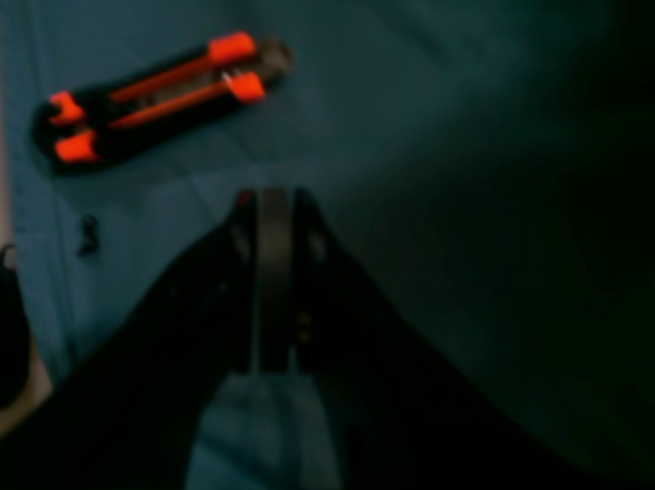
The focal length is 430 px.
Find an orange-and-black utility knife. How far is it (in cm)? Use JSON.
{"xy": [100, 123], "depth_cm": 22.6}
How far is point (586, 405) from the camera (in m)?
0.160
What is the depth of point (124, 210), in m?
0.248
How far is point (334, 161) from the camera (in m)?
0.193
